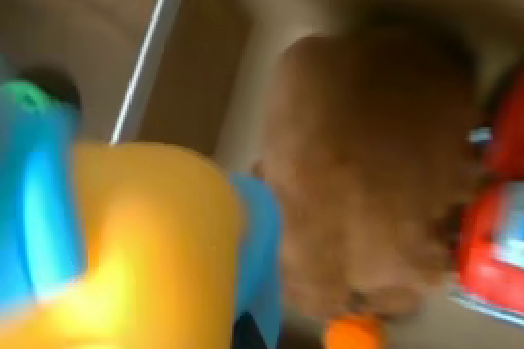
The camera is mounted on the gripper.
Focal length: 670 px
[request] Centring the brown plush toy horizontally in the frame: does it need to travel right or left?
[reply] left
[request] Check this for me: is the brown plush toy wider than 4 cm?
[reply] yes
